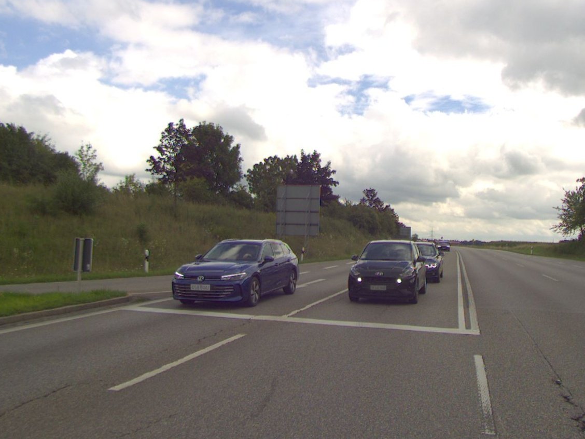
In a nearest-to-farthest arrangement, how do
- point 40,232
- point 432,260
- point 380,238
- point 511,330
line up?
point 511,330 → point 432,260 → point 40,232 → point 380,238

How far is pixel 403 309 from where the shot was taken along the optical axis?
1046 cm

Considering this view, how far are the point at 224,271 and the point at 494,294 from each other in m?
7.24

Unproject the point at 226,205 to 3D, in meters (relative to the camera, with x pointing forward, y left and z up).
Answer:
(42.44, 5.39, 1.06)

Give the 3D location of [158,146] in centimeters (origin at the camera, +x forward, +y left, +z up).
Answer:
(3454, 892, 470)

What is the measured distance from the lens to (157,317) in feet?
30.6

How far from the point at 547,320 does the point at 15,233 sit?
74.3 feet

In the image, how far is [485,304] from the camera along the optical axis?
11.1 m

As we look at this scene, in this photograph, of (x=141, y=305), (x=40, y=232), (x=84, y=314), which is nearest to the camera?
(x=84, y=314)

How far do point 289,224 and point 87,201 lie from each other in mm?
17209

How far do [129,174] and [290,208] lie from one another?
13.2 metres

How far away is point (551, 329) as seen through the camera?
813cm

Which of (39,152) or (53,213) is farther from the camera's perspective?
(39,152)

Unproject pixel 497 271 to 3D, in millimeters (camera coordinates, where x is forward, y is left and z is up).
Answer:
(22524, -9193, -2219)

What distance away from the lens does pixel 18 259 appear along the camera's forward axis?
2241 cm

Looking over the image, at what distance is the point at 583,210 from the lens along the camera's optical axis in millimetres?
60897

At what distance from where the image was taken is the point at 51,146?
3843cm

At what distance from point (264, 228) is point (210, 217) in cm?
775

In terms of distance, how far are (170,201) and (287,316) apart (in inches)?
1077

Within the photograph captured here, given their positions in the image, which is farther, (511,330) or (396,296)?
(396,296)

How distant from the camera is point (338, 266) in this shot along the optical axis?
2448 cm

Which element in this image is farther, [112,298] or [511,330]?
[112,298]

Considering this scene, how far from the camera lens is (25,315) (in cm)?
941
